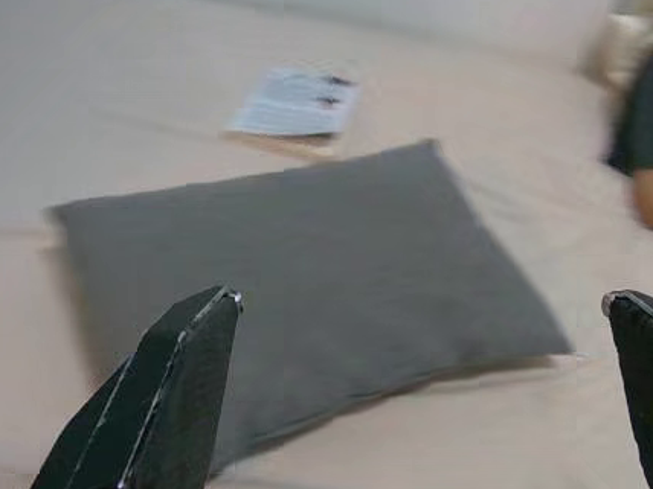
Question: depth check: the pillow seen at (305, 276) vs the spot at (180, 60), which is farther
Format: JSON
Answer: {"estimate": "spot at (180, 60)"}

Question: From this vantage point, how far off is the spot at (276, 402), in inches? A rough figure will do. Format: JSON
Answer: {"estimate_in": 19}

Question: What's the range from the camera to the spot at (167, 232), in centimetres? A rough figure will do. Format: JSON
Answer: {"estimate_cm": 54}

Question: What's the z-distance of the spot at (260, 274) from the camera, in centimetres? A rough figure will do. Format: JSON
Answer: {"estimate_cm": 52}

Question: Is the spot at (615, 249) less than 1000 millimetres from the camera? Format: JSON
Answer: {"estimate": true}

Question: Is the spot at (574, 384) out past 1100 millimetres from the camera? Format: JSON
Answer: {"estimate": false}

